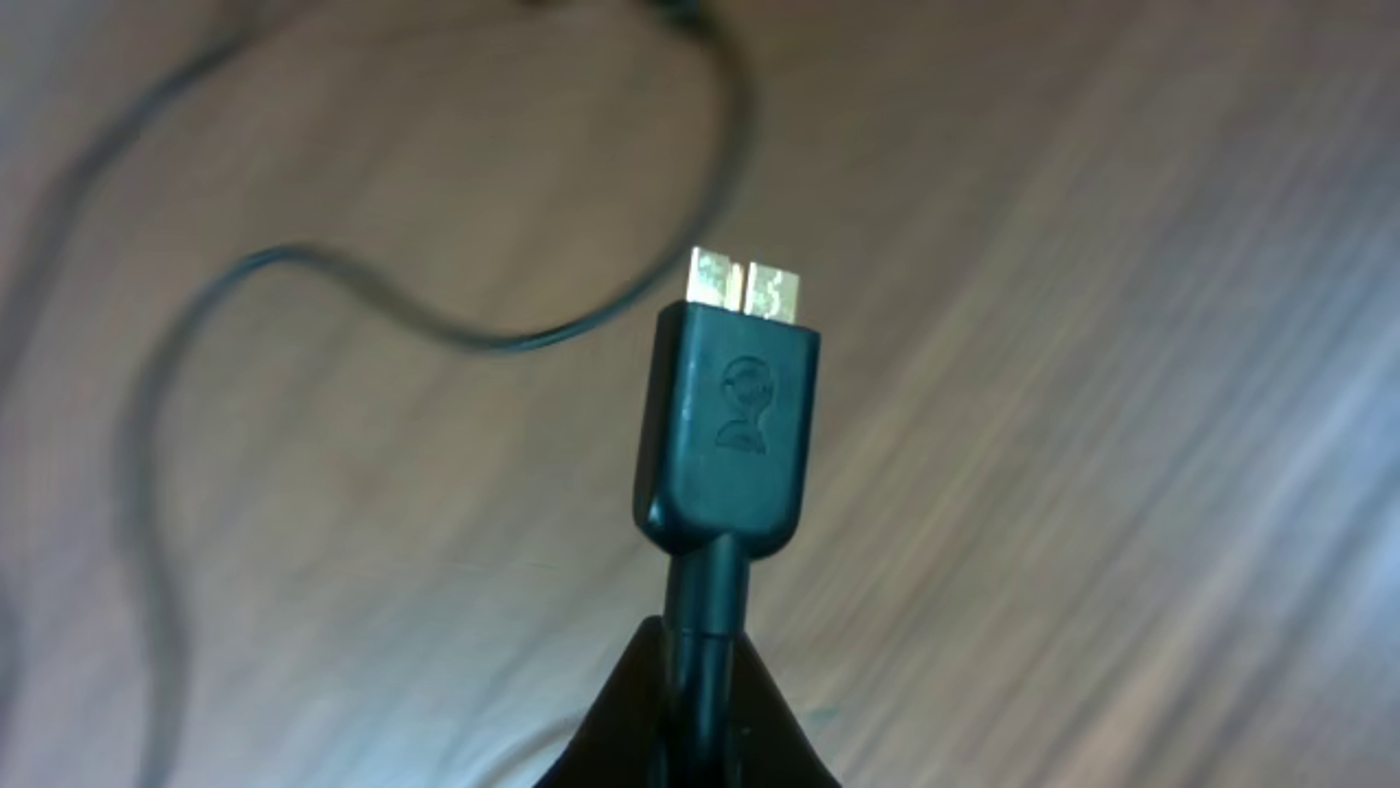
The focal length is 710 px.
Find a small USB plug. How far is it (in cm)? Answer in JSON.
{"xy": [727, 427], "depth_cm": 7.8}
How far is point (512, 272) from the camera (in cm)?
30.9
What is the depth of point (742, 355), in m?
0.080
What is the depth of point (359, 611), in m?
0.303
